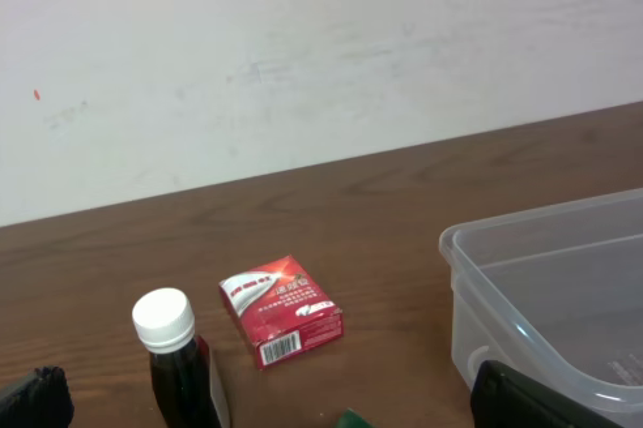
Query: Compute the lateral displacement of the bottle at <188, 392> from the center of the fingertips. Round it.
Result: left: 4 cm
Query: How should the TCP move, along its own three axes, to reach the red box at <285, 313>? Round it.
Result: right: 2 cm, down: 12 cm, forward: 19 cm
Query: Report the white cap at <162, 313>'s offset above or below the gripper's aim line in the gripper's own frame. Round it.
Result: down: 6 cm
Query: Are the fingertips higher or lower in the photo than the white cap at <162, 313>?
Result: lower
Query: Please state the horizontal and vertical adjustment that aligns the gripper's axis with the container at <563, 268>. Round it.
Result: right: 20 cm, down: 7 cm
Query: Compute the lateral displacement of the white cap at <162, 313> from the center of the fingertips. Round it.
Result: left: 5 cm
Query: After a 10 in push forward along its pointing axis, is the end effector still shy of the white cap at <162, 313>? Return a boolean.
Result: false
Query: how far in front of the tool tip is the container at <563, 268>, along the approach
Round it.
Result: 17 cm
